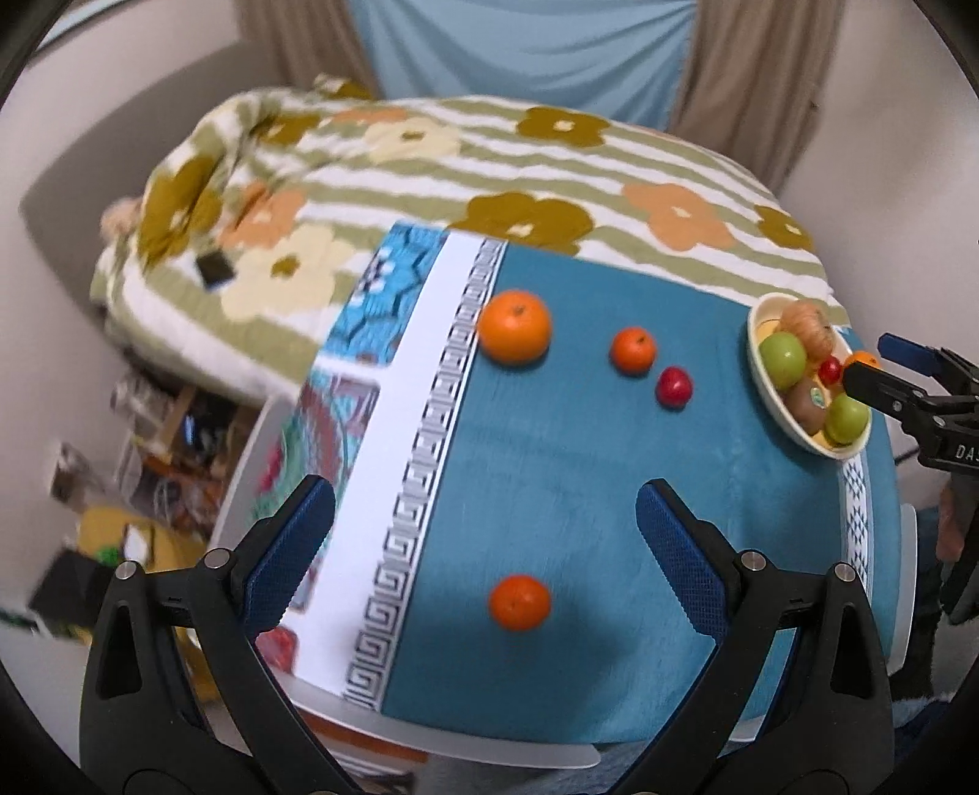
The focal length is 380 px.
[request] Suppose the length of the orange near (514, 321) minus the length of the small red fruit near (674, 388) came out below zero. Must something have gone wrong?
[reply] yes
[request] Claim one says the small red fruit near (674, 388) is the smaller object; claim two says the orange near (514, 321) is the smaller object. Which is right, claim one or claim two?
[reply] claim one
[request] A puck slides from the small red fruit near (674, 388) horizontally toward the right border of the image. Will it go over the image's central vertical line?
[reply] no
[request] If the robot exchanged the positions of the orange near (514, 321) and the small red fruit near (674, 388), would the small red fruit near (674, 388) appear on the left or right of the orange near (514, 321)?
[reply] left
